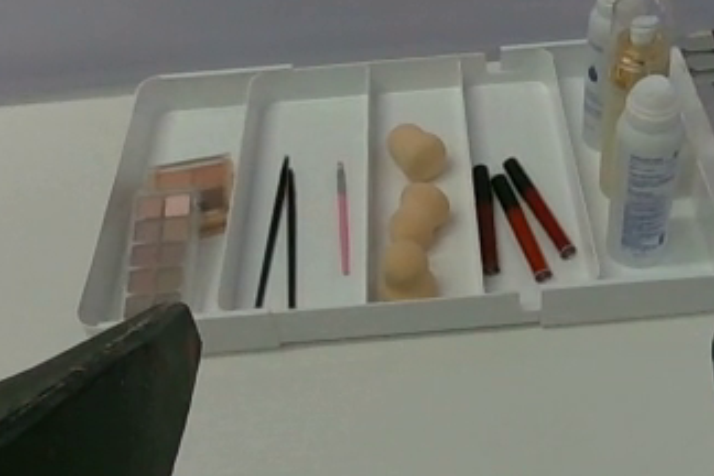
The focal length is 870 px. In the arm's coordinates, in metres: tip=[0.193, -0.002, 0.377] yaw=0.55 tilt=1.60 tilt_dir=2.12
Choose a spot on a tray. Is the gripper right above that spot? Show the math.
Tray: at (391, 320)
Spot straight below the gripper: below the image
Error right in the image: about -0.063 m
Error up in the image: about 0.252 m
Image right, in the arm's axes = (cos(yaw), sin(yaw)) = (cos(0.55), sin(0.55)) = (0.853, 0.523)
Image up, in the arm's axes = (-sin(yaw), cos(yaw)) = (-0.523, 0.853)
Move = error right * image right + error up * image up = -0.063 * (0.853, 0.523) + 0.252 * (-0.523, 0.853) = (-0.186, 0.182) m
New position = tip + move = (0.193, -0.002) + (-0.186, 0.182) = (0.007, 0.180) m
Length of the move = sqrt((-0.186)^2 + 0.182^2) = 0.260 m
Lined up (within 0.02 m)? 0.260 >= 0.02, so no
